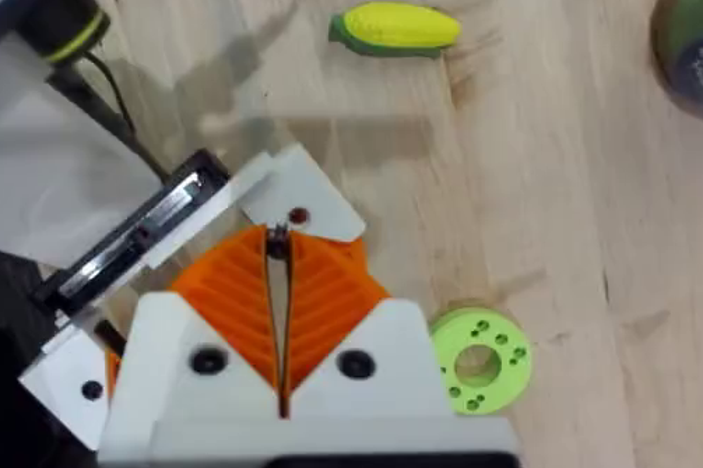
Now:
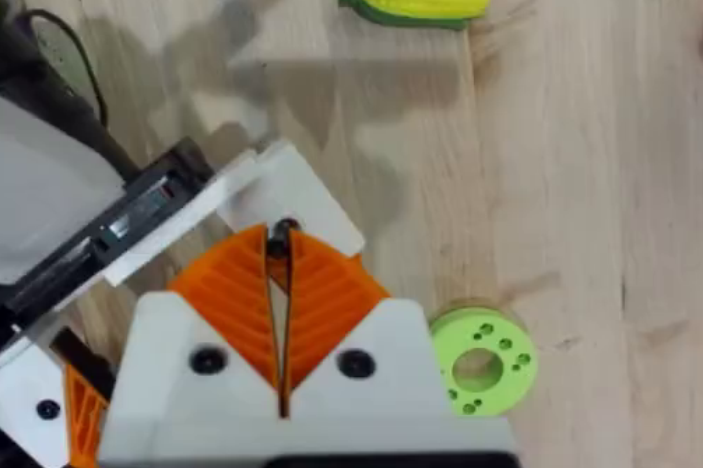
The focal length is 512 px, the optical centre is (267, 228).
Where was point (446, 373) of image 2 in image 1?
[447, 370]
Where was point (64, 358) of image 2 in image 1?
[106, 343]
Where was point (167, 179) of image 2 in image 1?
[196, 175]
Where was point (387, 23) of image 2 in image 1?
[373, 53]
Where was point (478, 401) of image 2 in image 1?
[481, 397]
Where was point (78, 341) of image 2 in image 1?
[115, 330]
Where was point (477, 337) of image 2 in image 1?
[474, 334]
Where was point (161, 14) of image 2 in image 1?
[173, 55]
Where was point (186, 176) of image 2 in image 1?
[213, 172]
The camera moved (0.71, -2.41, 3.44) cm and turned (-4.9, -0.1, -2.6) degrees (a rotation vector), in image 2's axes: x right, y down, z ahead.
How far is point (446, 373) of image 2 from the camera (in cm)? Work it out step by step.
Same point in image 1: (447, 370)
Lens distortion: small
Corrected for the turn = (447, 370) rotated by (4.9, 0.1, 2.6) degrees = (439, 332)
Disparity in y = 332 - 373 = -41 px
Pixels from centre = 332 - 228 = 104 px
Depth = (focal length · move down - pixels from centre · move ahead) / disparity = (512 · (-2.41) - 104 · 3.44) / (-41) = (-1233.92 - 357.76) / (-41) = -1591.68 / (-41) = 38.8 cm
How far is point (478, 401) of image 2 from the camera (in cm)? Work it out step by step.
Same point in image 1: (481, 397)
Lens distortion: small
Corrected for the turn = (481, 397) rotated by (4.9, 0.1, 2.6) degrees = (470, 359)
Disparity in y = 359 - 401 = -42 px
Pixels from centre = 359 - 228 = 131 px
Depth = (focal length · move down - pixels from centre · move ahead) / disparity = (512 · (-2.41) - 131 · 3.44) / (-42) = (-1233.92 - 450.64) / (-42) = -1684.56 / (-42) = 40.1 cm
